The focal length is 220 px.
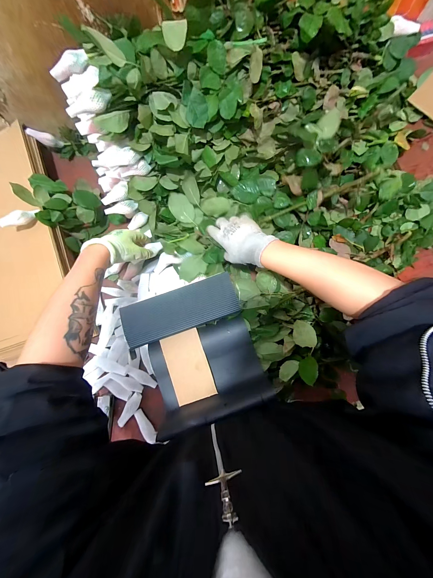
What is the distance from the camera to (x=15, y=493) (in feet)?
0.57

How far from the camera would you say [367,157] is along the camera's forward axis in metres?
0.56

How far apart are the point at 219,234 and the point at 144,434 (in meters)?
0.50

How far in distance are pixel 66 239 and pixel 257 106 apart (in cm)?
54.3

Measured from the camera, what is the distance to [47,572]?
142mm

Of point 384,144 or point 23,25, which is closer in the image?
point 23,25

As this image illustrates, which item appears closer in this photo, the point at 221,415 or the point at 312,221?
the point at 221,415

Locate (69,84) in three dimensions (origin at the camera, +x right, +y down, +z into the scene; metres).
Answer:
(-0.275, -0.383, 0.407)

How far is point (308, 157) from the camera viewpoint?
1.552 feet

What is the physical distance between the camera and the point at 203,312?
0.41 meters

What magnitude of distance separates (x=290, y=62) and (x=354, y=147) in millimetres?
247

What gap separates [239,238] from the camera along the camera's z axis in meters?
0.42

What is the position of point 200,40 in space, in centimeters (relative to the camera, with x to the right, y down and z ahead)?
(-3.0, -46.1, 40.3)

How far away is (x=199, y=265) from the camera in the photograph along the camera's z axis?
0.51 m

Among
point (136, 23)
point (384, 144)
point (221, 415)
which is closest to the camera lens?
point (221, 415)

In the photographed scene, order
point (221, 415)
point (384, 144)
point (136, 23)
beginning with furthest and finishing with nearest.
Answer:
point (384, 144) → point (136, 23) → point (221, 415)

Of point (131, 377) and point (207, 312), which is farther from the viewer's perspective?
point (131, 377)

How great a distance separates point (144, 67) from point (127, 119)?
3.30 inches

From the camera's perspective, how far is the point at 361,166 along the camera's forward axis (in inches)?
22.98

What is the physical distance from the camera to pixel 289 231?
1.700 ft

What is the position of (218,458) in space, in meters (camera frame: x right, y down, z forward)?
(0.002, 0.184, 0.237)

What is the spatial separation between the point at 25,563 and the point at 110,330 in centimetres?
42.5

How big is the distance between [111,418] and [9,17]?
34.05 inches
